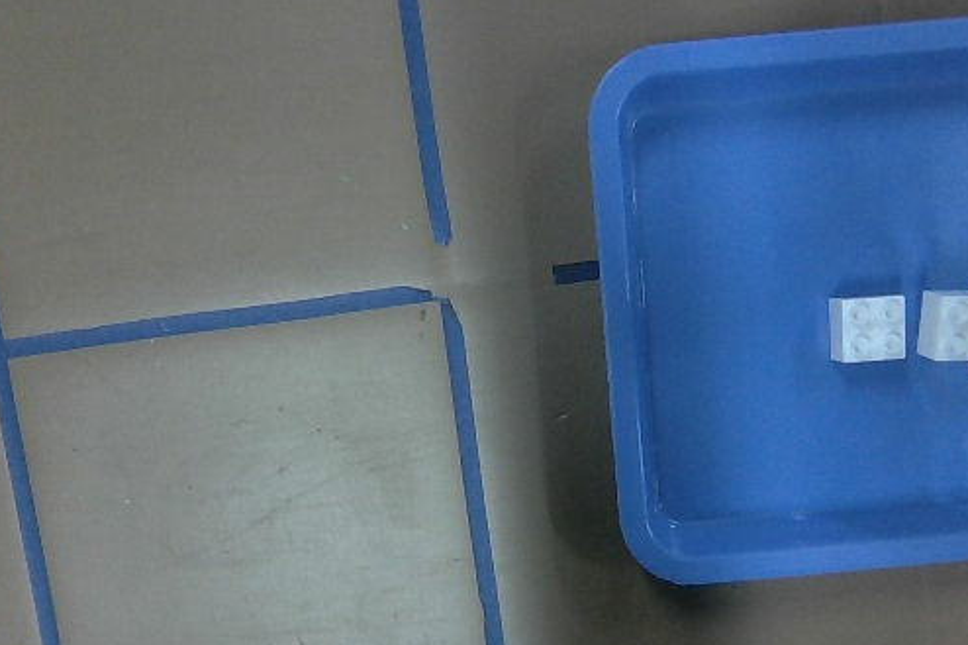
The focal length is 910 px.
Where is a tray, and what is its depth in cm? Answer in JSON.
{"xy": [729, 293], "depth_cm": 47.6}
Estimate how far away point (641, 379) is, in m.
0.46
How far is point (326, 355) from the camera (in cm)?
47.9
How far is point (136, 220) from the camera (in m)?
0.47
